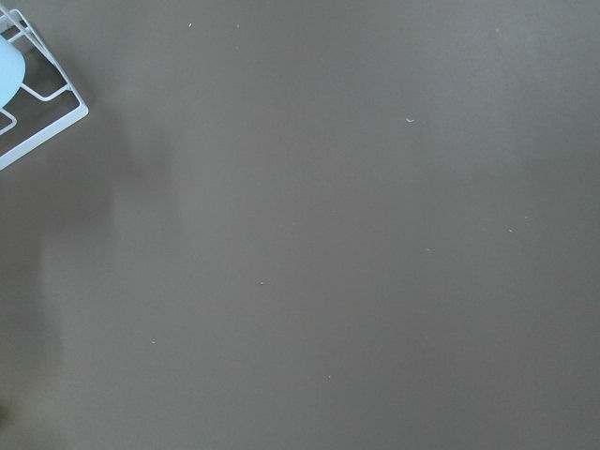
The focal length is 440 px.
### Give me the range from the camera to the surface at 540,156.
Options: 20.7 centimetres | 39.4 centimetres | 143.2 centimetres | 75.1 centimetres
39.4 centimetres

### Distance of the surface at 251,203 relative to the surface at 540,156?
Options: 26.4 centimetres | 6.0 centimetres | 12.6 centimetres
26.4 centimetres

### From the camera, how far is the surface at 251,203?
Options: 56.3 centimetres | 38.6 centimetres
38.6 centimetres

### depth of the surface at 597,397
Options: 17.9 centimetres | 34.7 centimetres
34.7 centimetres

